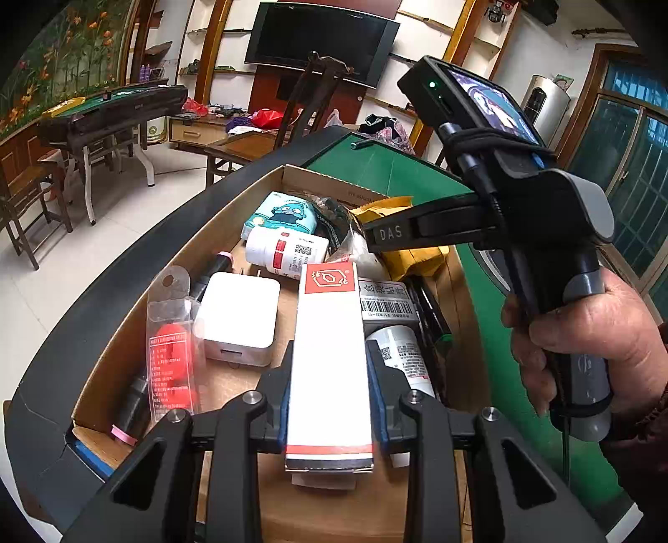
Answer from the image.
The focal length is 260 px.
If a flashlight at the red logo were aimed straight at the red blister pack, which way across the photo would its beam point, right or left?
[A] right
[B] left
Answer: B
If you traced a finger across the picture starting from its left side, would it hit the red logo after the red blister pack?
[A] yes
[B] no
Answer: A
